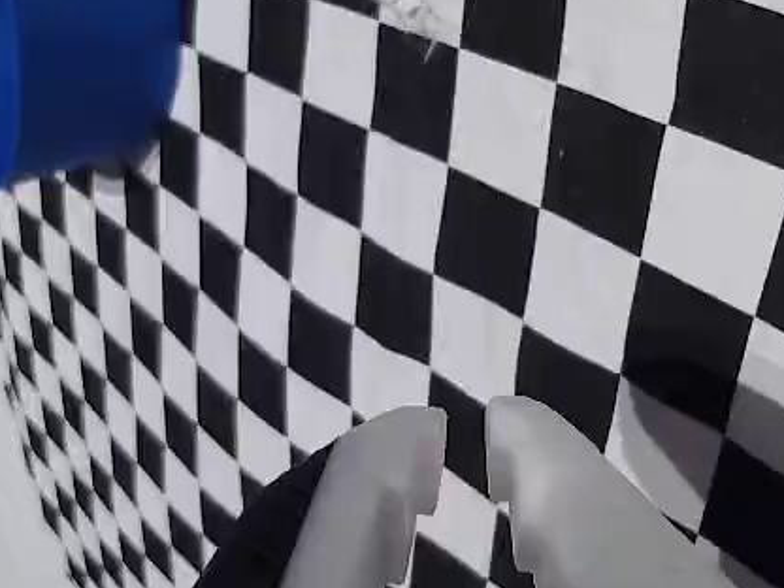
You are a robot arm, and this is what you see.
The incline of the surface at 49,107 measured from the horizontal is 89°.
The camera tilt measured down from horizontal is 37°.
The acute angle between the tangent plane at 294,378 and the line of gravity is 90°.
